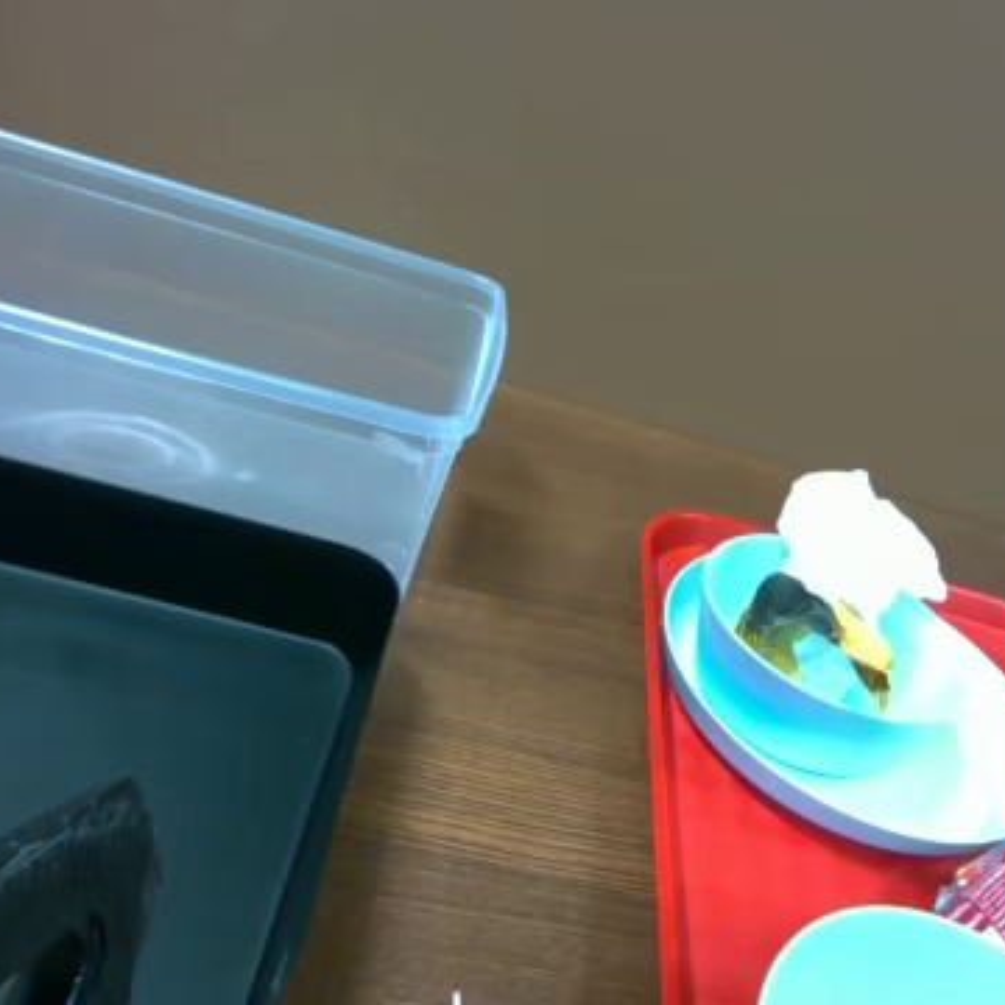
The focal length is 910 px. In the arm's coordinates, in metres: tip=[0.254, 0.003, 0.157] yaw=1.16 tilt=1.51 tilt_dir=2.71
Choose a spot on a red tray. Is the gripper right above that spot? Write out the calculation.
Red tray: at (757, 869)
Going straight down, the gripper lands: below the image
Error right in the image: about 0.115 m
Error up in the image: about 0.149 m
Image right, in the arm's axes = (cos(yaw), sin(yaw)) = (cos(1.16), sin(1.16)) = (0.399, 0.917)
Image up, in the arm's axes = (-sin(yaw), cos(yaw)) = (-0.917, 0.399)
Move = error right * image right + error up * image up = 0.115 * (0.399, 0.917) + 0.149 * (-0.917, 0.399) = (-0.091, 0.165) m
Target = tip + move = (0.254, 0.003) + (-0.091, 0.165) = (0.163, 0.168) m
Length of the move = sqrt((-0.091)^2 + 0.165^2) = 0.188 m
Lined up (within 0.02 m)? 0.188 >= 0.02, so no
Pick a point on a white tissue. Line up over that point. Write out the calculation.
White tissue: at (858, 545)
Going straight down, the gripper lands: below the image
Error right in the image: about 0.146 m
Error up in the image: about 0.263 m
Image right, in the arm's axes = (cos(yaw), sin(yaw)) = (cos(1.16), sin(1.16)) = (0.399, 0.917)
Image up, in the arm's axes = (-sin(yaw), cos(yaw)) = (-0.917, 0.399)
Move = error right * image right + error up * image up = 0.146 * (0.399, 0.917) + 0.263 * (-0.917, 0.399) = (-0.183, 0.239) m
Target = tip + move = (0.254, 0.003) + (-0.183, 0.239) = (0.071, 0.242) m
Length of the move = sqrt((-0.183)^2 + 0.239^2) = 0.301 m
Lined up already (within 0.02 m)? 0.301 >= 0.02, so no
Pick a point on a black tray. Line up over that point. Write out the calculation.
Black tray: at (6, 632)
Going straight down, the gripper lands: below the image
Error right in the image: about -0.155 m
Error up in the image: about 0.175 m
Image right, in the arm's axes = (cos(yaw), sin(yaw)) = (cos(1.16), sin(1.16)) = (0.399, 0.917)
Image up, in the arm's axes = (-sin(yaw), cos(yaw)) = (-0.917, 0.399)
Move = error right * image right + error up * image up = -0.155 * (0.399, 0.917) + 0.175 * (-0.917, 0.399) = (-0.222, -0.072) m
Target = tip + move = (0.254, 0.003) + (-0.222, -0.072) = (0.032, -0.069) m
Length of the move = sqrt((-0.222)^2 + (-0.072)^2) = 0.233 m
Lined up already (within 0.02 m)? 0.233 >= 0.02, so no
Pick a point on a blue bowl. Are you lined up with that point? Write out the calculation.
Blue bowl: at (838, 741)
Going straight down, the gripper lands: below the image
Error right in the image: about 0.140 m
Error up in the image: about 0.189 m
Image right, in the arm's axes = (cos(yaw), sin(yaw)) = (cos(1.16), sin(1.16)) = (0.399, 0.917)
Image up, in the arm's axes = (-sin(yaw), cos(yaw)) = (-0.917, 0.399)
Move = error right * image right + error up * image up = 0.140 * (0.399, 0.917) + 0.189 * (-0.917, 0.399) = (-0.117, 0.204) m
Target = tip + move = (0.254, 0.003) + (-0.117, 0.204) = (0.137, 0.207) m
Length of the move = sqrt((-0.117)^2 + 0.204^2) = 0.235 m
Lined up (within 0.02 m)? 0.235 >= 0.02, so no
